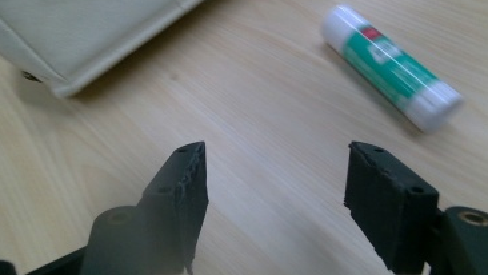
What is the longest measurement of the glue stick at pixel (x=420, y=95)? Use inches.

3.8

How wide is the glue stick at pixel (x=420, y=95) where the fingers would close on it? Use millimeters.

25

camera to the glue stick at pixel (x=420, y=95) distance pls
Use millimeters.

153

